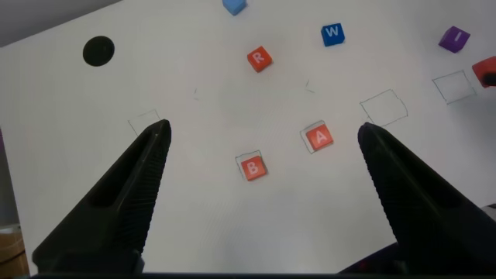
The camera depth at the purple block at (x=454, y=38) is 39.3 cm.
The purple block at (x=454, y=38) is approximately 3.4 cm in width.
